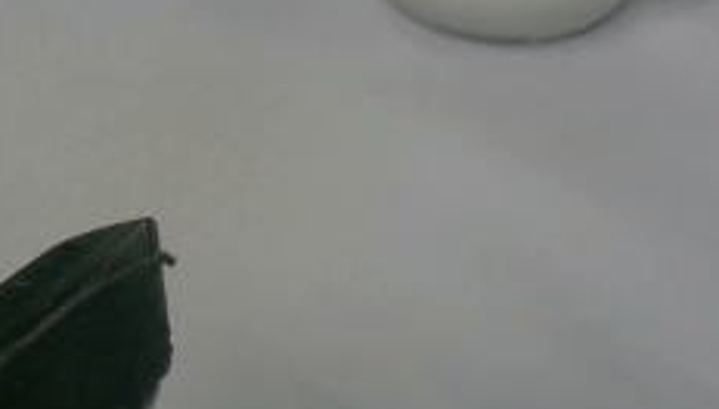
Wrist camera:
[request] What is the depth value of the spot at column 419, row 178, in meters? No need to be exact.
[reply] 0.22 m
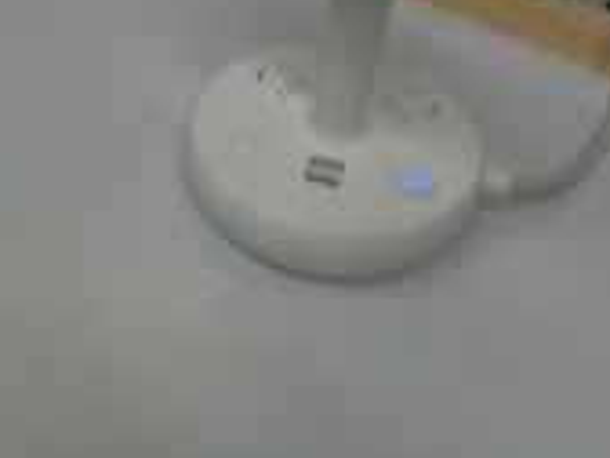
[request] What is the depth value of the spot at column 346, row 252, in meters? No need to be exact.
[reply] 0.28 m
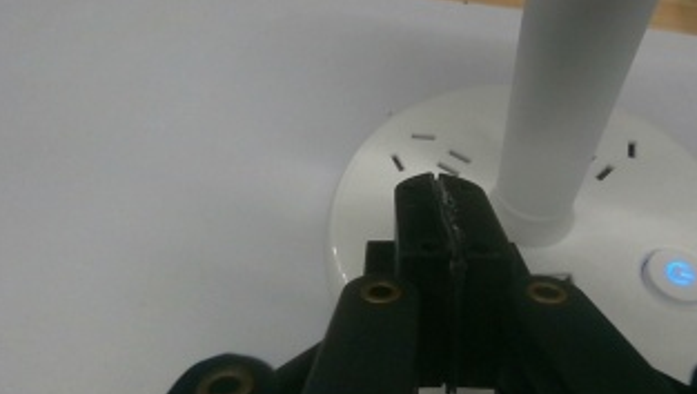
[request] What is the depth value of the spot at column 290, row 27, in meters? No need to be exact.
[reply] 0.26 m
